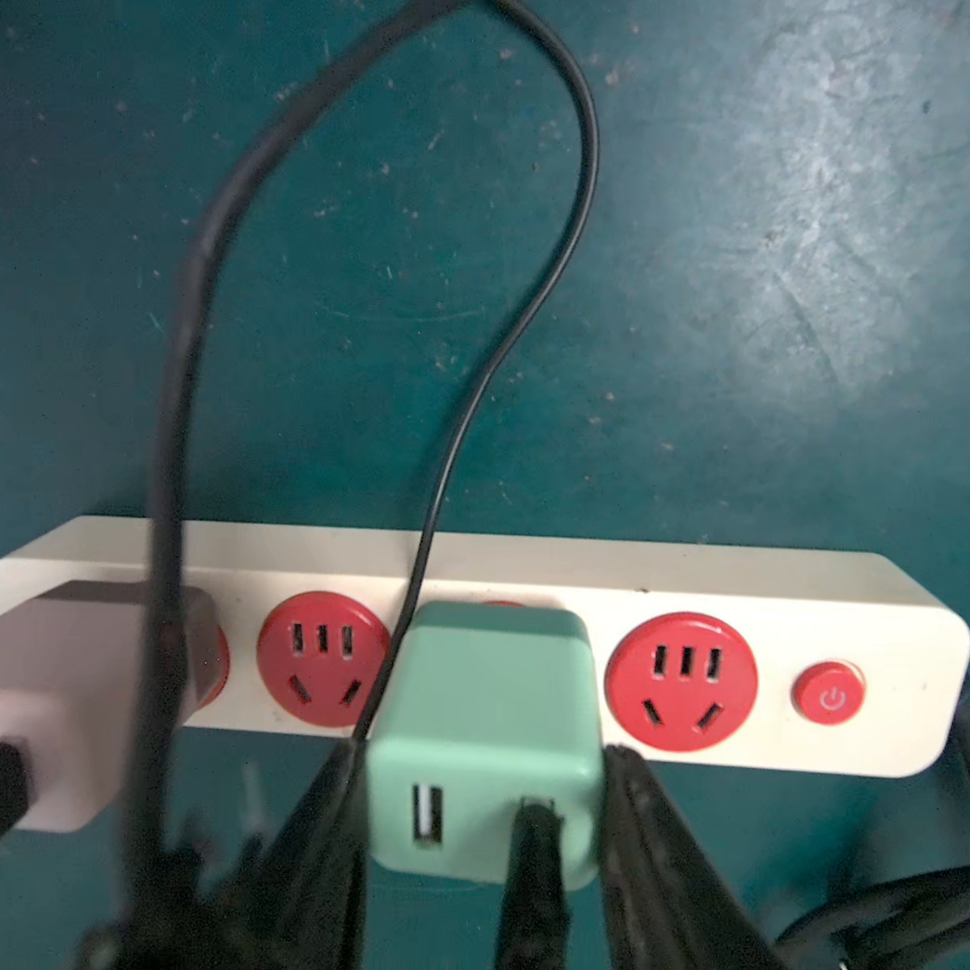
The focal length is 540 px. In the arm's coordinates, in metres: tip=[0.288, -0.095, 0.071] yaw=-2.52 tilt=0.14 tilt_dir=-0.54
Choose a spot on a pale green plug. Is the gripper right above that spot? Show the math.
Pale green plug: pixel (488, 742)
Where the gripper would land: (490, 779)
Error right in the picture ≈ 0.000 m
Error up in the picture ≈ 0.010 m
Picture right, in the arm's axes = (cos(yaw), sin(yaw)) = (cos(-2.52), sin(-2.52)) = (-0.813, -0.582)
Picture up, in the arm's axes = (-sin(yaw), cos(yaw)) = (0.582, -0.813)
Move = error right · picture right + error up · picture up = 0.000 · (-0.813, -0.582) + 0.010 · (0.582, -0.813) = (0.006, -0.008) m
New position = tip + move = (0.288, -0.095) + (0.006, -0.008) = (0.294, -0.103) m
Distance to move = √(0.006² + (-0.008)²) = 0.010 m
Lined up (within 0.02 m)? 0.010 < 0.02, so yes
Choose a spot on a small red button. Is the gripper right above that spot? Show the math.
Small red button: pixel (828, 692)
Where the gripper would land: (490, 779)
Error right in the picture ≈ 0.077 m
Error up in the picture ≈ -0.010 m (measured in the arm's xy plane; from this camera angle, the point appears above the landing spot)
Picture right, in the arm's axes = (cos(yaw), sin(yaw)) = (cos(-2.52), sin(-2.52)) = (-0.813, -0.582)
Picture up, in the arm's axes = (-sin(yaw), cos(yaw)) = (0.582, -0.813)
Move = error right · picture right + error up · picture up = 0.077 · (-0.813, -0.582) + (-0.010) · (0.582, -0.813) = (-0.068, -0.037) m
New position = tip + move = (0.288, -0.095) + (-0.068, -0.037) = (0.220, -0.132) m
Distance to move = √((-0.068)² + (-0.037)²) = 0.077 m
Lined up (within 0.02 m)? 0.077 ≥ 0.02, so no
